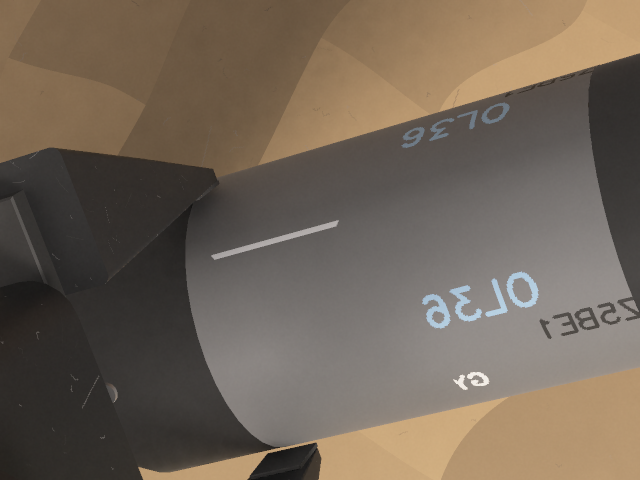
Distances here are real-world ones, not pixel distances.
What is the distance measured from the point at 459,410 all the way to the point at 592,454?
4.5cm

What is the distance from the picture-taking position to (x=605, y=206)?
0.406m

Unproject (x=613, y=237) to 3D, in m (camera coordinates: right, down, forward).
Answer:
(0.068, -0.001, 0.406)

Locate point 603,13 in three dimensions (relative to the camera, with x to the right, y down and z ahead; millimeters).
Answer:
(92, -74, 573)

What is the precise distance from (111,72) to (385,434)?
0.147 meters

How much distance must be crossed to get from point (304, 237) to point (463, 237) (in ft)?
0.139

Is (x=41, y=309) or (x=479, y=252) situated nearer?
(x=41, y=309)

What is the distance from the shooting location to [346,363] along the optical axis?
1.437 ft

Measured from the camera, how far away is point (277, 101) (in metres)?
0.571

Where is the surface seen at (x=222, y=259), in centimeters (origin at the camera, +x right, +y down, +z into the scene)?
(-2.5, 0.5, 44.7)

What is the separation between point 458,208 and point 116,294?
0.097 metres

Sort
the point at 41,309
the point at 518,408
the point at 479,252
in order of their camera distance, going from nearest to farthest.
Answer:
the point at 41,309
the point at 479,252
the point at 518,408

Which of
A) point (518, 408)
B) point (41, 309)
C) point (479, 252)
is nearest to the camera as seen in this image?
point (41, 309)

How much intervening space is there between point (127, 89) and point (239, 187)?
0.123 m

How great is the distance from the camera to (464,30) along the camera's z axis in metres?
0.572

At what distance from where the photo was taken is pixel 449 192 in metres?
0.423

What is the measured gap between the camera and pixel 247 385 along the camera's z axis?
1.471ft

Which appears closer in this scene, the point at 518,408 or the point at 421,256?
the point at 421,256

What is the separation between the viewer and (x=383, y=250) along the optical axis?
1.403 ft

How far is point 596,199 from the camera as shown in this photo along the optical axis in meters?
0.407

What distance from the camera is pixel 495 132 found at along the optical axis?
1.399ft

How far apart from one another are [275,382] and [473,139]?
0.080 metres
